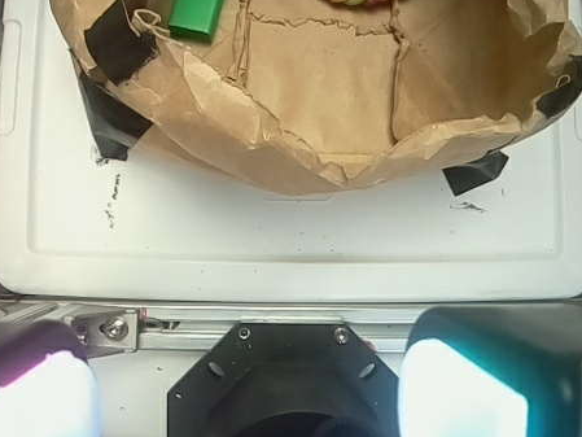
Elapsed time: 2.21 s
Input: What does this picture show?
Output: It shows a crumpled brown paper bag taped to a white surface with a green object inside, seen from above a robot gripper.
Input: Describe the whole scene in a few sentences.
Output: An open brown paper bag, crumpled around its edge, is held with black tape on a white plastic surface. A green object sits inside it at the upper left, and part of something else shows at the top edge. Along the bottom are a metal rail, a black mount and two dark gripper parts with brightly lit areas.
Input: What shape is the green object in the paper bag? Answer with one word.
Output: Rectangular
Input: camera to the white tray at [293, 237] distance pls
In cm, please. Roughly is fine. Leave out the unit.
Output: 28
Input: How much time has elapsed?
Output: The elapsed time is 2.21 s.
